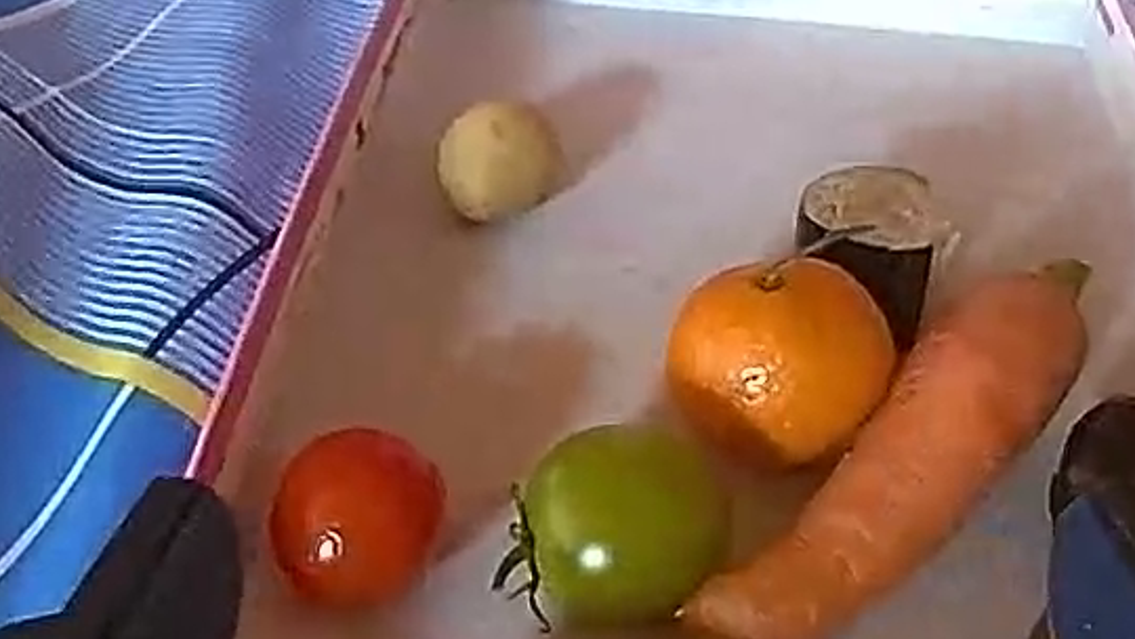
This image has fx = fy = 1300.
If the green tomato at (623, 516) were nudged slightly to the left from the camera's view, would the green tomato at (623, 516) and the red tomato at (354, 524) end up further apart or closer together?
Closer together.

To set a cup at the far right of the pair in the image, next to which object should it go, the green tomato at (623, 516) or the carrot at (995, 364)?
The carrot.

If the picture were mirrored vertically, on which side of the red tomato at (354, 524) would the carrot show up, right or left?
Right.

Reading the photo as a north-up map, which of the green tomato at (623, 516) or the carrot would you reach first when walking in from its southern edge?
The green tomato.

